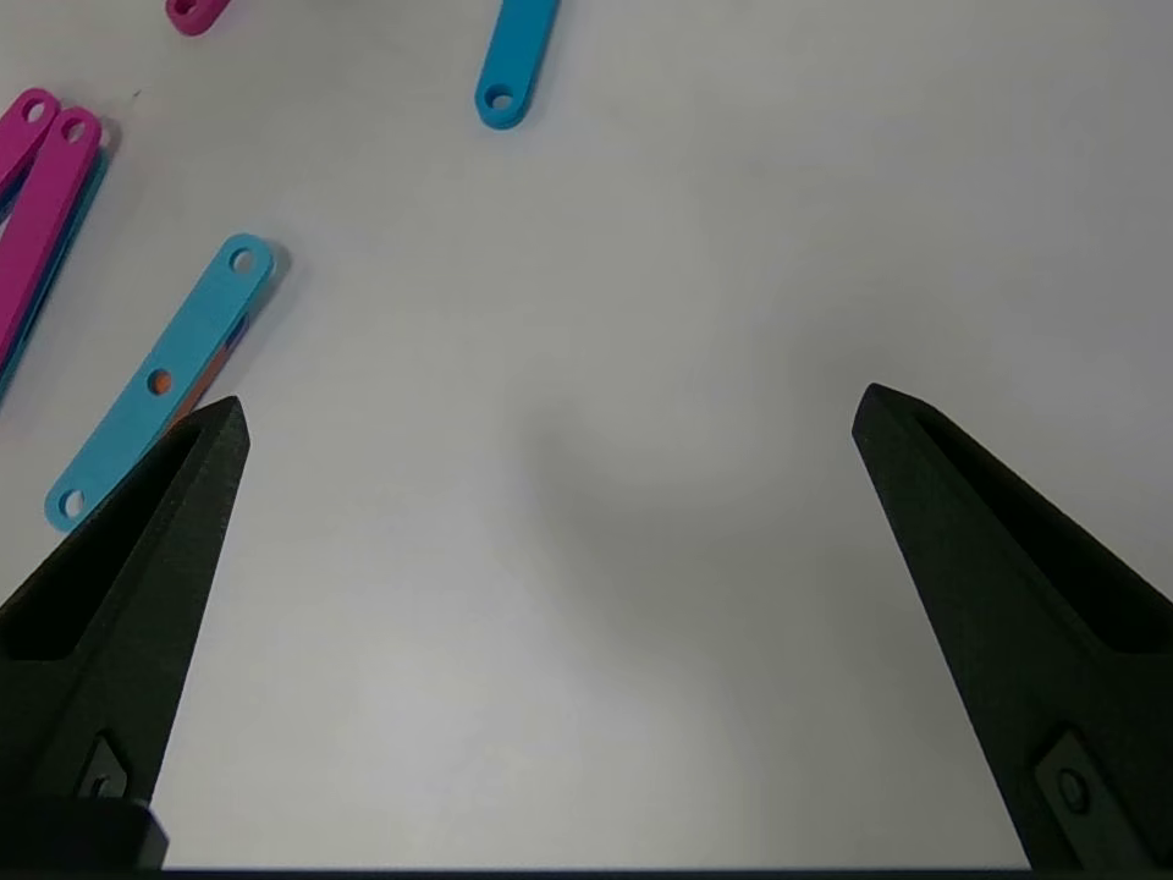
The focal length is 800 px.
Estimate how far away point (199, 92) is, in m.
0.300
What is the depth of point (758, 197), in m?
0.257
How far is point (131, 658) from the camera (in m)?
0.085
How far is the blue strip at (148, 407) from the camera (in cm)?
26.8
